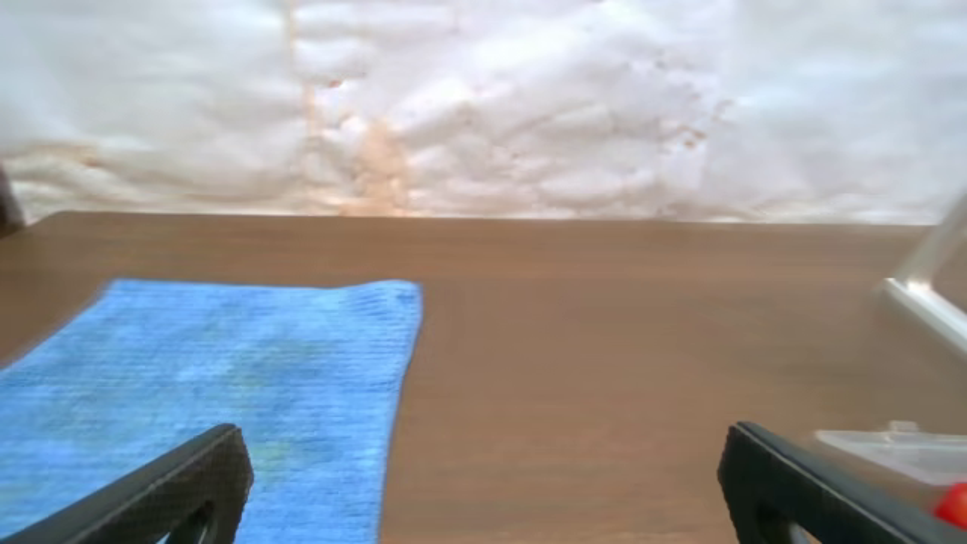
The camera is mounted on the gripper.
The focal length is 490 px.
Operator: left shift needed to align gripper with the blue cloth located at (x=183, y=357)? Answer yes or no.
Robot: yes
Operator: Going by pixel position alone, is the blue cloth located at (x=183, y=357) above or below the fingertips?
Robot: above
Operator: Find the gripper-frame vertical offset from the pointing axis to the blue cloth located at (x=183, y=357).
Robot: down by 15.3 cm
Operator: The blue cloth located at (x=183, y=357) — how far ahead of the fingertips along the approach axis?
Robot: approximately 22.4 cm
